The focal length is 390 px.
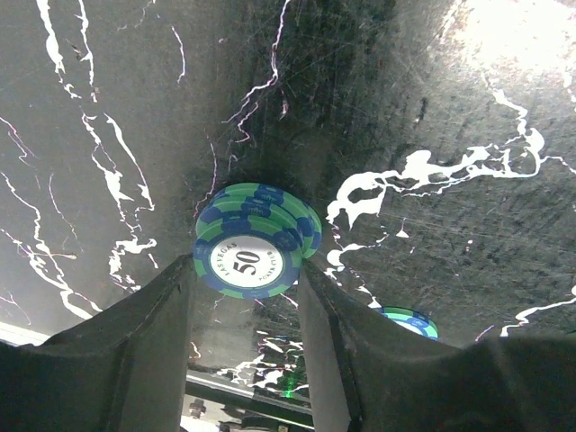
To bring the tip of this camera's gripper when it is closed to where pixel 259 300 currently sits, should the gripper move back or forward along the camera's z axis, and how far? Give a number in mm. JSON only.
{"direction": "forward", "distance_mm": 42}

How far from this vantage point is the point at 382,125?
4.35 inches

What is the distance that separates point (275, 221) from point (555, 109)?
80 mm

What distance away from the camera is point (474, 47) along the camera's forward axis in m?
0.092

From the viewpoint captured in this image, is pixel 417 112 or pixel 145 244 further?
pixel 145 244

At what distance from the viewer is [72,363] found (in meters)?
0.045

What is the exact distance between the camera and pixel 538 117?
102 mm

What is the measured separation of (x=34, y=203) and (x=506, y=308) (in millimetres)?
204

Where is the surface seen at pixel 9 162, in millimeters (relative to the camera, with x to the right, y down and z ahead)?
(-112, -22, 146)

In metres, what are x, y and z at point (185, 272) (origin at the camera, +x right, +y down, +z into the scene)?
(-0.033, 0.018, 0.124)

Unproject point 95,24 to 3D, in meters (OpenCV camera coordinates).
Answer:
(-0.052, -0.052, 0.100)

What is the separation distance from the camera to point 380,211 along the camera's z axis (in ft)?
0.439

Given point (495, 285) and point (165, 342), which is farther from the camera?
point (495, 285)

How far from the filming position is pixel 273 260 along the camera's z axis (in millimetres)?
137

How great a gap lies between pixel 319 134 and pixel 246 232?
0.040m

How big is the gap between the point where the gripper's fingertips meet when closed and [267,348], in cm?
9.9

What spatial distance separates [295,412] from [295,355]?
114mm

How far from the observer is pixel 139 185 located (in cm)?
14.4

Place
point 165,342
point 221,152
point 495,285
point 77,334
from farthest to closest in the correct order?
1. point 495,285
2. point 221,152
3. point 165,342
4. point 77,334

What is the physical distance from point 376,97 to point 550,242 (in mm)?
78

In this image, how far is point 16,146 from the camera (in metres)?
0.139

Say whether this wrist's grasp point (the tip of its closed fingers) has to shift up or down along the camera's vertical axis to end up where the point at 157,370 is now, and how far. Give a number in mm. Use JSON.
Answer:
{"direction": "down", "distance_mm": 17}

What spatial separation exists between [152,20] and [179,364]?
97mm

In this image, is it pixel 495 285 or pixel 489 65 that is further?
pixel 495 285

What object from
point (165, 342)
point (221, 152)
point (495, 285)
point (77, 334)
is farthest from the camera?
point (495, 285)

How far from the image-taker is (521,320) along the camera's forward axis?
16.6 centimetres

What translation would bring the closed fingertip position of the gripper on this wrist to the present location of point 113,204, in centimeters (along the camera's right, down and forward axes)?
(-5.6, -2.4, 0.6)
